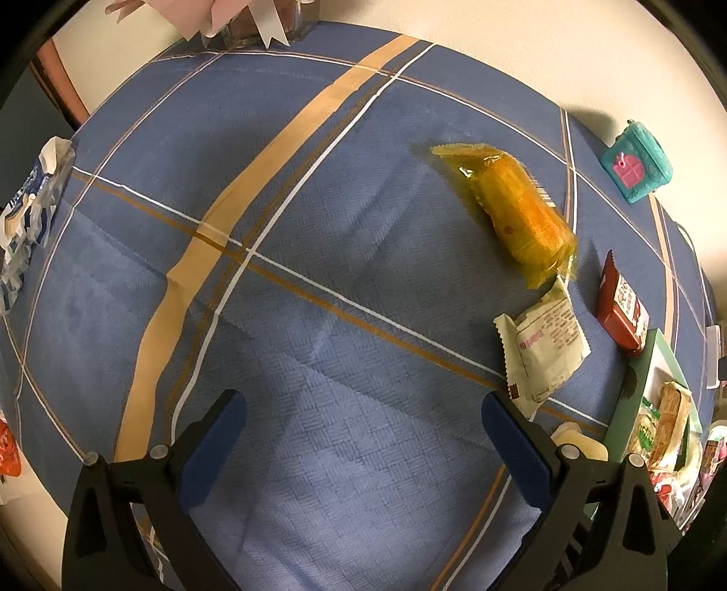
**Question:** Tell me how far into the scene the spot at pixel x=449, y=87 sits, measured from the camera. (in mm)
**Answer:** Close to 203 millimetres.

**Question:** Which object has the greater depth, the spot at pixel x=575, y=202 or the spot at pixel x=183, y=309?
**Answer:** I think the spot at pixel x=575, y=202.

**Question:** Checking: how far is the spot at pixel x=279, y=79 from my camera right now (mm)?
**Answer:** The spot at pixel x=279, y=79 sits about 190 millimetres away.

